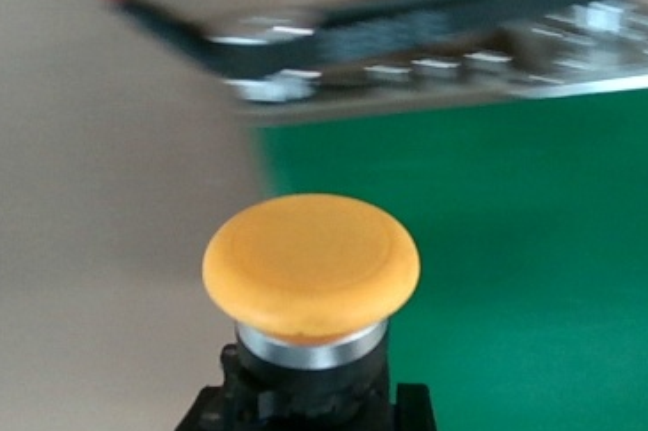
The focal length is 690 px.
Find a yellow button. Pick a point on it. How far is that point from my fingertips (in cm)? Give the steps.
Where the fingertips would meet: pixel (313, 423), depth ≈ 16.4 cm
Yellow button: pixel (306, 270), depth ≈ 12.3 cm
Forward = object depth − fingertip depth = 12.3 − 16.4 = -4.1 cm
Right of the fingertips ≈ 0.1 cm
Down from the fingertips ≈ -4.3 cm
Distance = √(forward² + right² + down²) = √((-4.1)² + 0.1² + (-4.3)²) = 5.9 cm
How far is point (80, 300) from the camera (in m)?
0.327
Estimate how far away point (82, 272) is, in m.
0.319
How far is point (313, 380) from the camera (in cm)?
12.4
